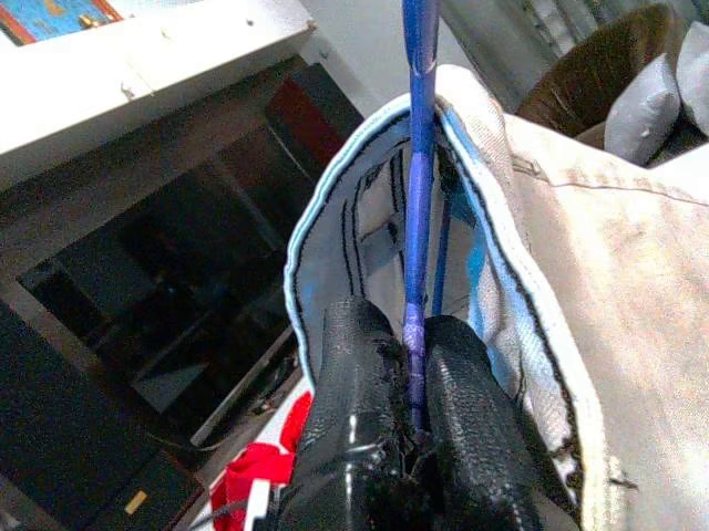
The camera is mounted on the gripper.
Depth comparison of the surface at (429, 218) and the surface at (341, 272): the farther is the surface at (341, 272).
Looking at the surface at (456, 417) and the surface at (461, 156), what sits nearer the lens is the surface at (456, 417).
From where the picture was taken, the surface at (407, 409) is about 7 cm away.
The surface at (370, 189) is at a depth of 13 cm.
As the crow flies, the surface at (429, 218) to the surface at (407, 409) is 4 cm.
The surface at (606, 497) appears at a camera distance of 6 cm.
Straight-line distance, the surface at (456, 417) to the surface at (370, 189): 8 cm.
